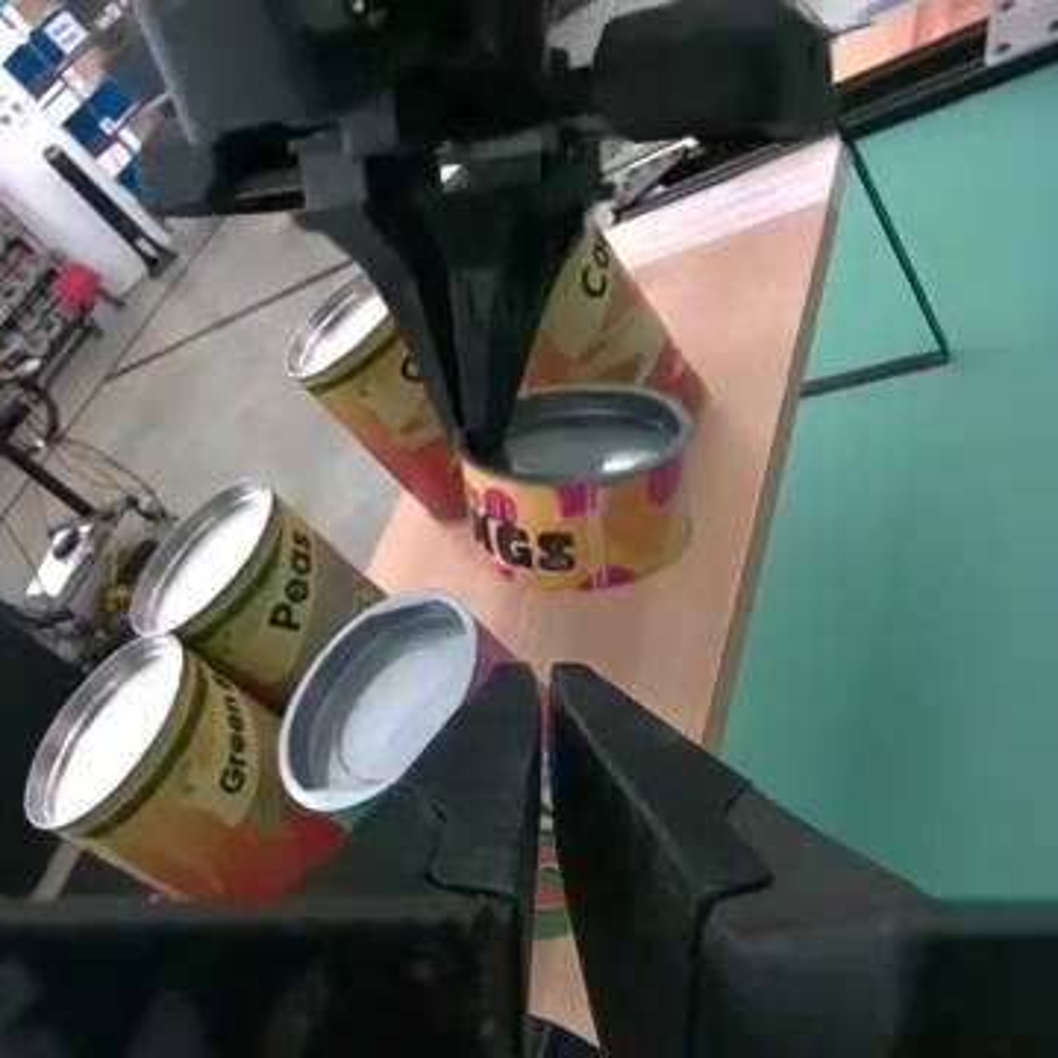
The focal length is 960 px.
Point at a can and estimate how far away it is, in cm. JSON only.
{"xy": [157, 789], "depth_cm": 26.8}
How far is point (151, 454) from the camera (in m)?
4.008
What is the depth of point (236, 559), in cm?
30.8
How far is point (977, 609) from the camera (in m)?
0.407
